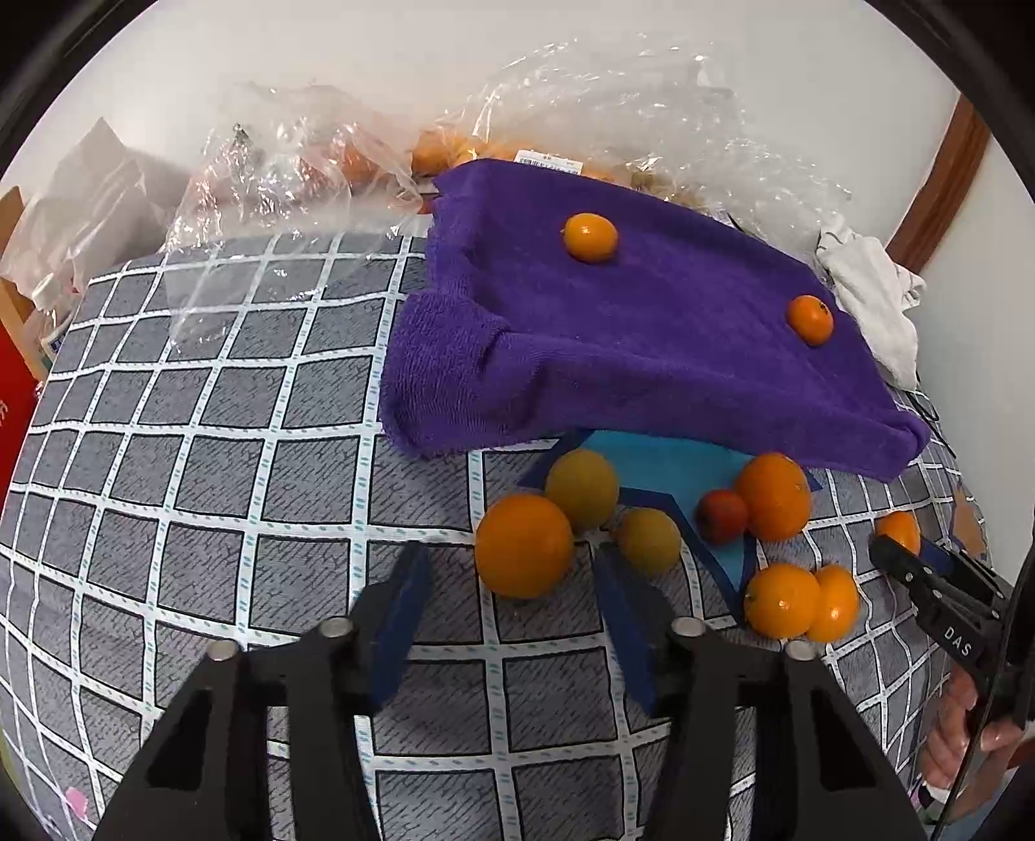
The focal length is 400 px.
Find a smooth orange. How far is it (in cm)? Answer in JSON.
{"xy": [522, 538], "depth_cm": 11.4}
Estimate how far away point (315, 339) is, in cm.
16.5
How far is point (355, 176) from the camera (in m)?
0.208
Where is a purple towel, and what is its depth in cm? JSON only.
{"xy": [522, 343], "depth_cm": 13.3}
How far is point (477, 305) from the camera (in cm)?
13.7
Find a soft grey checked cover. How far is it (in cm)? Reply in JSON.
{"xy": [224, 489], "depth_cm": 12.3}
